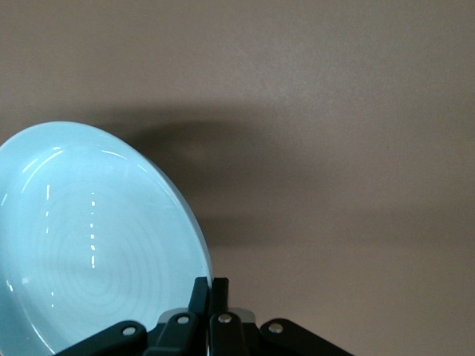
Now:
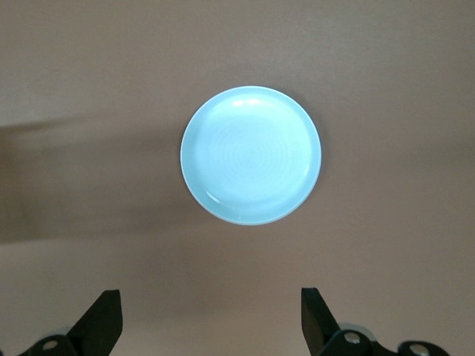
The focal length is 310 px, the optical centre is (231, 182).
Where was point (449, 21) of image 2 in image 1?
[474, 75]
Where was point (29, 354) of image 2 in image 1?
on the gripper
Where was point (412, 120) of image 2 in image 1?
[393, 218]
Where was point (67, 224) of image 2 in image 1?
out of view
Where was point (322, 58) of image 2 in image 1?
[266, 99]
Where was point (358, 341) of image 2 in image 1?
on the gripper
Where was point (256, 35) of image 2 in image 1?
[160, 43]
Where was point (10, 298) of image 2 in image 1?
out of view
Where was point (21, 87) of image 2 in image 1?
out of view
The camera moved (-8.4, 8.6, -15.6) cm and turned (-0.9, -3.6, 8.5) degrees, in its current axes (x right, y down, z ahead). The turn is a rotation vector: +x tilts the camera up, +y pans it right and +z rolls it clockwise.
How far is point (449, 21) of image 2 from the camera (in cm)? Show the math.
Match in image 1: (474, 75)
Lens distortion: small
Corrected for the turn = (474, 75) rotated by (0.9, 3.6, -8.5) degrees = (488, 25)
Disparity in x = 488 − 449 = 39 px
Pixels from centre = 488 − 231 = 257 px
Depth = (focal length × move right − pixels from centre × move ahead) / disparity = (310 × (-8.4) − 257 × (-15.6)) / 39 = (-2604 − (-4009.2)) / 39 = 1405.2 / 39 = 36.0 cm
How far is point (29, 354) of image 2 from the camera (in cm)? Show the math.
Match in image 1: it moves with the camera, so can't triangulate
Estimated depth ≈ 10.0 cm
